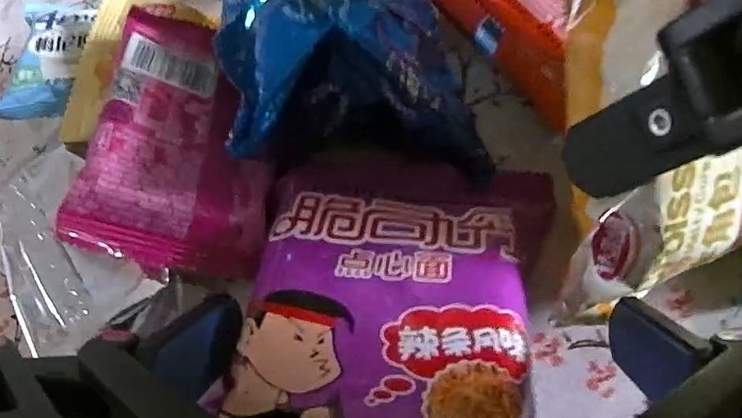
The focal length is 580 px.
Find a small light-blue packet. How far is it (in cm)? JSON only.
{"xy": [44, 62], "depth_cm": 18.3}
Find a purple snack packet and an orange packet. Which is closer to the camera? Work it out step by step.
Purple snack packet: pixel (393, 303), depth: about 13.2 cm
Orange packet: pixel (512, 12), depth: about 18.8 cm
Depths: 13.2 < 18.8
Answer: purple snack packet
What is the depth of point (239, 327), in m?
0.13
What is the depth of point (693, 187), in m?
0.13
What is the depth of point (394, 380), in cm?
11.6
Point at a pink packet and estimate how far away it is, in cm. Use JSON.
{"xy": [152, 138], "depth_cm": 15.7}
